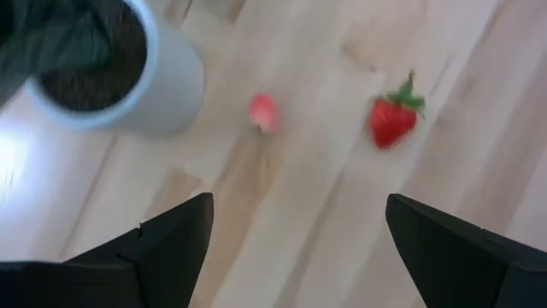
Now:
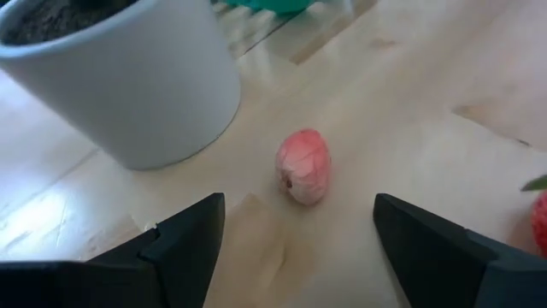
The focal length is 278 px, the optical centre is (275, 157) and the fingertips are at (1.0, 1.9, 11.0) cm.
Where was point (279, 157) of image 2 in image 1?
[249, 116]
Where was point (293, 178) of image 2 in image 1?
[261, 127]
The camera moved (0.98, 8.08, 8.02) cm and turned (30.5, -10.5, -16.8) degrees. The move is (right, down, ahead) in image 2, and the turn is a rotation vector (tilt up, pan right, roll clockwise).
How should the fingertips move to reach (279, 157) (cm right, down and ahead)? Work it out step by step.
Same point in image 1: (249, 116)
Lens distortion: small
With the camera's turn undone = (249, 116) rotated by (-30.5, 10.5, 16.8) degrees = (291, 270)
Parallax in y = 270 - 157 = 113 px
Pixels from centre = 270 - 157 = 113 px
Depth = (focal length * move down - pixels from centre * move ahead) / parallax = (278 * 8.08 - 113 * 8.02) / 113 = (2246.24 - 906.26) / 113 = 1339.98 / 113 = 11.9 cm
Right of the camera = (x - centre x) * depth / focal length = (279 - 275) * 11.9 / 278 = 0.2 cm
Down from the camera = (y - centre y) * depth / focal length = (157 - 157) * 11.9 / 278 = 0.0 cm
Offset = (right, down, depth) - fingertips = (0.2, 0.0, 11.9) - (1.0, 1.9, 11.0) = (-0.8, -1.9, 0.9) cm
Would closing now pinch that exact spot? no
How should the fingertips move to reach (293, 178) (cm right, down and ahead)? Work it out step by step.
Same point in image 1: (261, 127)
Lens distortion: small
With the camera's turn undone = (261, 127) rotated by (-30.5, 10.5, 16.8) degrees = (300, 286)
Parallax in y = 286 - 178 = 108 px
Pixels from centre = 286 - 157 = 129 px
Depth = (focal length * move down - pixels from centre * move ahead) / parallax = (278 * 8.08 - 129 * 8.02) / 108 = (2246.24 - 1034.58) / 108 = 1211.66 / 108 = 11.2 cm
Right of the camera = (x - centre x) * depth / focal length = (293 - 275) * 11.2 / 278 = 0.7 cm
Down from the camera = (y - centre y) * depth / focal length = (178 - 157) * 11.2 / 278 = 0.8 cm
Offset = (right, down, depth) - fingertips = (0.7, 0.8, 11.2) - (1.0, 1.9, 11.0) = (-0.3, -1.1, 0.2) cm
Would closing now pinch that exact spot? maybe
